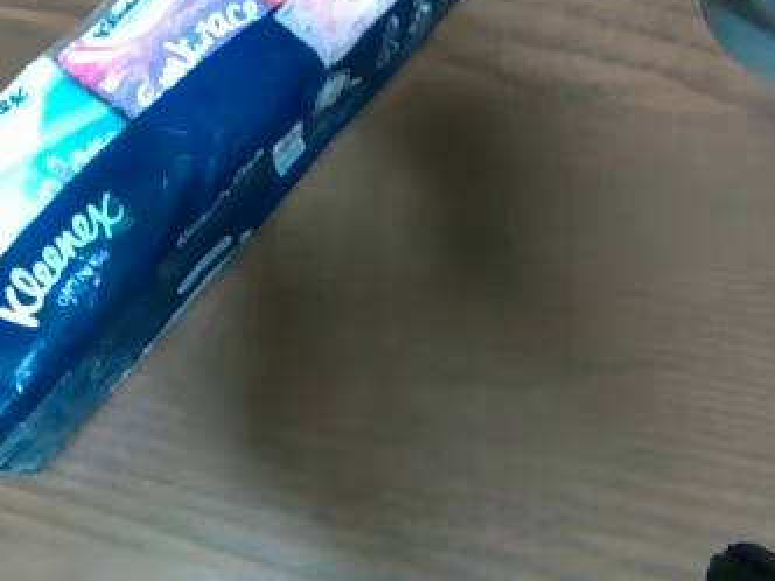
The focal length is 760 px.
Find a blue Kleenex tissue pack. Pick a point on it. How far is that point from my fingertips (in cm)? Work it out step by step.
Where the fingertips would meet: pixel (332, 580), depth ≈ 9.5 cm
Blue Kleenex tissue pack: pixel (1, 290), depth ≈ 21.1 cm
Ahead = object depth − fingertip depth = 21.1 − 9.5 = 11.6 cm
Right of the fingertips ≈ -9.4 cm
Down from the fingertips ≈ -4.0 cm
Distance = √(ahead² + right² + down²) = √(11.6² + (-9.4)² + (-4.0)²) = 15.5 cm
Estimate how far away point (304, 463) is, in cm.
25.5
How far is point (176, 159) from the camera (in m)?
0.219
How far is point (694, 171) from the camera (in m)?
0.278
